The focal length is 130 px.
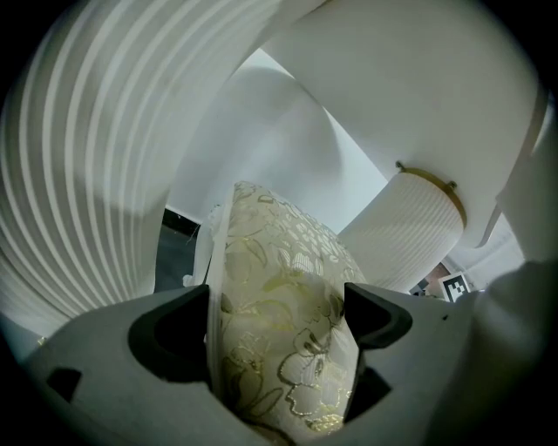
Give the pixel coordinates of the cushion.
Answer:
(270,253)

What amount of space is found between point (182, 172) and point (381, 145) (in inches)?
25.99

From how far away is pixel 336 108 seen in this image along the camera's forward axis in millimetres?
306

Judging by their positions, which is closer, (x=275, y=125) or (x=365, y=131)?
(x=365, y=131)

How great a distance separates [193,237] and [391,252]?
2.412ft

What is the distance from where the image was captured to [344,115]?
0.307 metres

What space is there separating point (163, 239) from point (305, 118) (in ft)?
2.362

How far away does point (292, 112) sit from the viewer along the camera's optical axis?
0.361 metres

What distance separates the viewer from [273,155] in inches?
17.31

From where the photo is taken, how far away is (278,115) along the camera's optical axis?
0.359m

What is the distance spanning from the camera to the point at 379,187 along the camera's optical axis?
24.08 inches

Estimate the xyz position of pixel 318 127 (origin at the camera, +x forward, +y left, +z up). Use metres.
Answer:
(0.402, -0.144, 0.339)

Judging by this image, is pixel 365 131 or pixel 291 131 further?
pixel 291 131

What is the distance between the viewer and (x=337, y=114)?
0.329 metres

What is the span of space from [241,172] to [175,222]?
1.242 ft

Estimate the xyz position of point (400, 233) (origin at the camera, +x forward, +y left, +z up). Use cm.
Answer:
(23.9, -28.2, -2.8)

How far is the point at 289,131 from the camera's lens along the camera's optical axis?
398 mm

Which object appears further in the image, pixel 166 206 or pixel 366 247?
pixel 166 206
